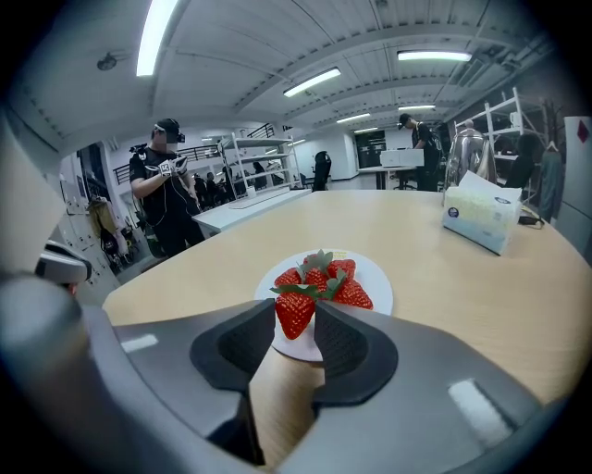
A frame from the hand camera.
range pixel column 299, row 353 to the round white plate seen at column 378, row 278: 110 millimeters
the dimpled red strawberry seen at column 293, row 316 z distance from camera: 98 millimeters
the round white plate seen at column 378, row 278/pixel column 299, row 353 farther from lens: The round white plate seen at column 378, row 278
